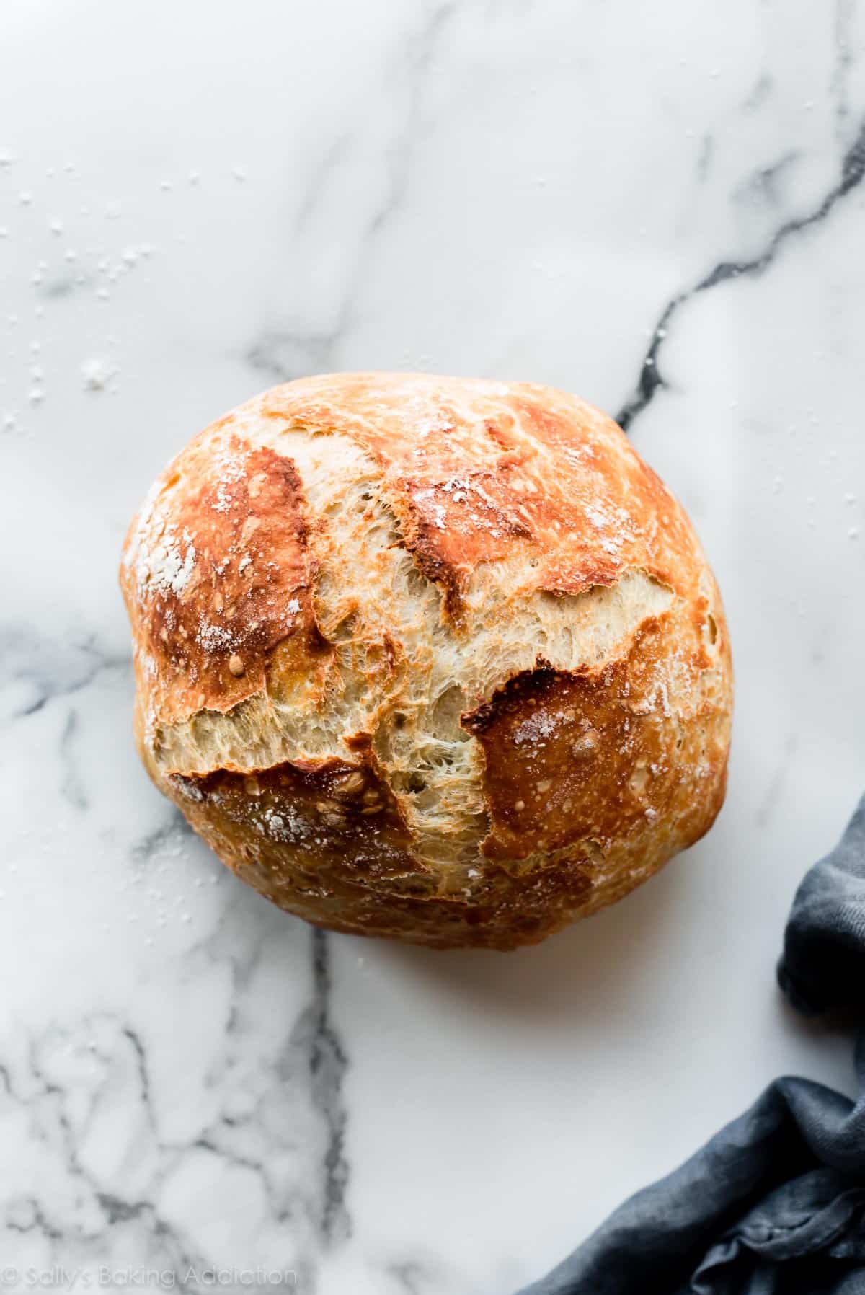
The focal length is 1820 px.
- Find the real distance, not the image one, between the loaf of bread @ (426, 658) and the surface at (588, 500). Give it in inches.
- 3.1 inches
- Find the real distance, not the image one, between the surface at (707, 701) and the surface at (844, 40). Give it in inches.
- 11.0 inches
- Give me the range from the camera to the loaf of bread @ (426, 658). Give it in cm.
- 59.2 centimeters
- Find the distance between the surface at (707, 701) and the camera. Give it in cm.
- 63.6 centimeters
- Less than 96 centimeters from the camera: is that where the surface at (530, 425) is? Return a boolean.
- True
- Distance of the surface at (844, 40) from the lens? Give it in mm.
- 719 millimeters
